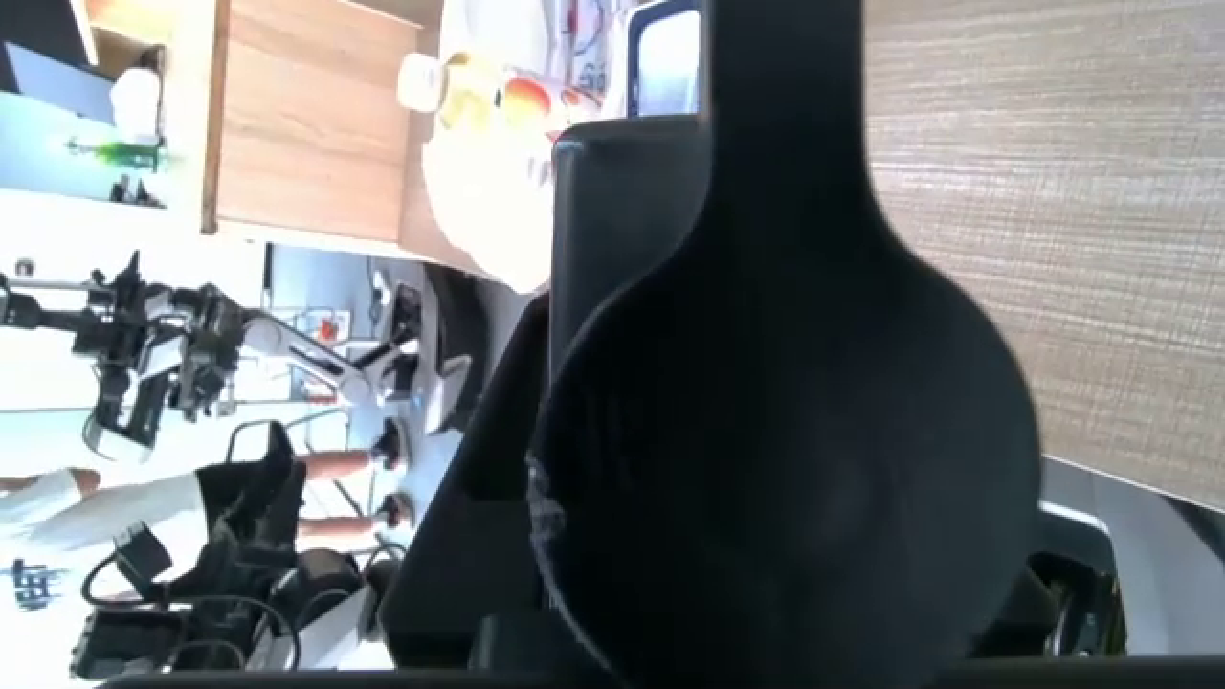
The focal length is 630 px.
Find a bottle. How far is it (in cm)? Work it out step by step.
Location: (487, 96)
Endpoints: (487, 133), (507, 67)
Size in the image = √((507 − 487)² + (133 − 67)²) = 69 px
True size ≈ 5.2 cm
Distance from the camera = focal length × true size ÷ size in the image = 630 × 5.2 ÷ 69 = 47.5 cm
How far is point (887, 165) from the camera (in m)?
0.352
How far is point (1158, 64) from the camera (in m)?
0.262
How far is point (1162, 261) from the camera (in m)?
0.258
